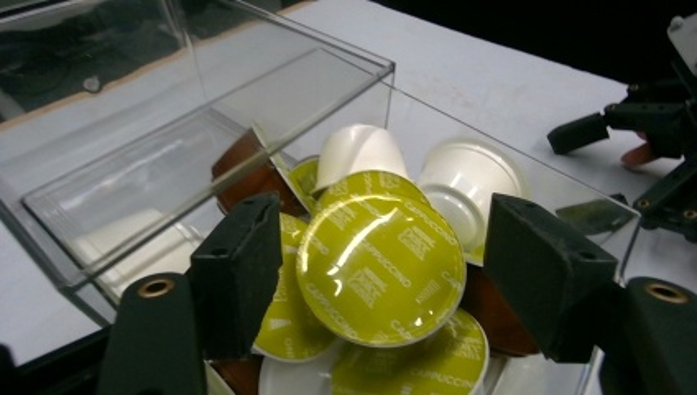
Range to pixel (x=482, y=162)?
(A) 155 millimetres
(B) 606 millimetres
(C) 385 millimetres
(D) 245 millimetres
A
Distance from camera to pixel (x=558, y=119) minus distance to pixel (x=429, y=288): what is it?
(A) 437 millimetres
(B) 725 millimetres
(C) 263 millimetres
C
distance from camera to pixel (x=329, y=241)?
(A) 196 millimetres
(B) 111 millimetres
B
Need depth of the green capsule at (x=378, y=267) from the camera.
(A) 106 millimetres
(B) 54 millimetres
A
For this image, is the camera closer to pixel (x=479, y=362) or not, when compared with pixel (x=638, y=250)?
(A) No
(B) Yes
B
